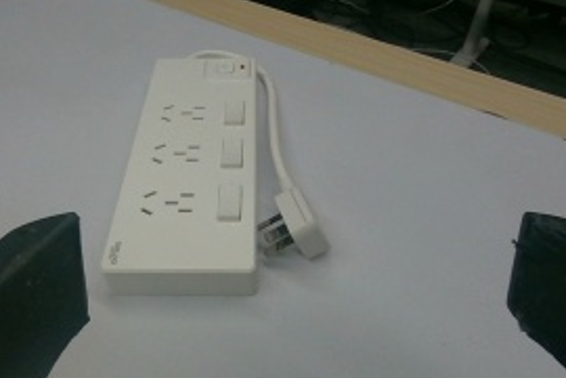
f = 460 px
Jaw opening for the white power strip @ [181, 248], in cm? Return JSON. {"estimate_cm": 8.4}
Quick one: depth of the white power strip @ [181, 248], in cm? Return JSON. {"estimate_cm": 25.6}
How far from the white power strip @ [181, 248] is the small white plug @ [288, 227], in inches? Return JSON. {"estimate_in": 2.4}
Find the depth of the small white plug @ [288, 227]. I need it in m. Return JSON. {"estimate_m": 0.257}
